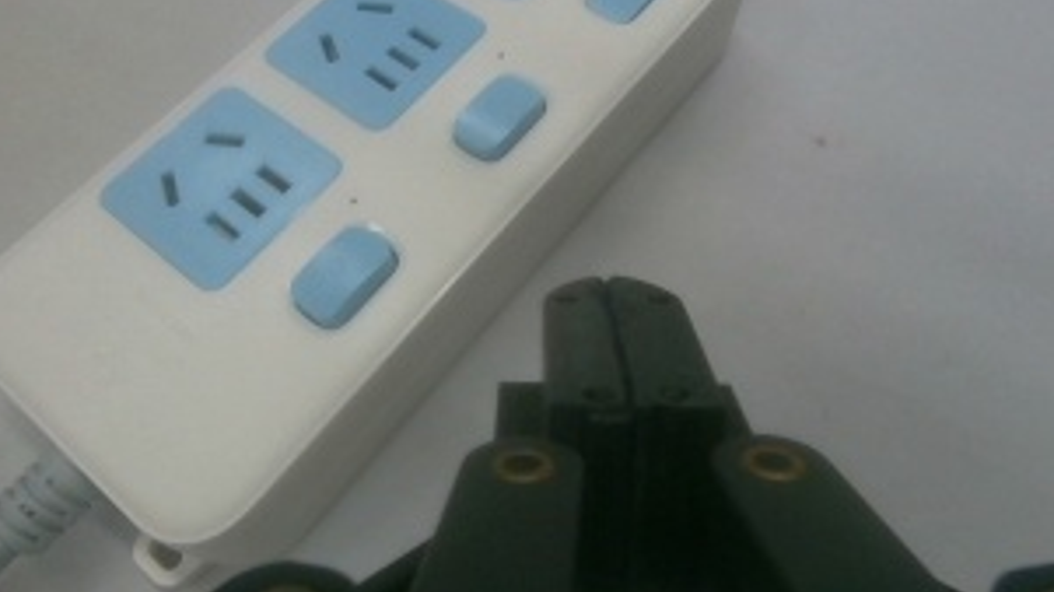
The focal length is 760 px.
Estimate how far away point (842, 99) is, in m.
0.181
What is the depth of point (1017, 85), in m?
0.180
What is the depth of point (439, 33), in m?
0.154
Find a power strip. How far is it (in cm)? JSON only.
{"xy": [358, 166], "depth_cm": 14.1}
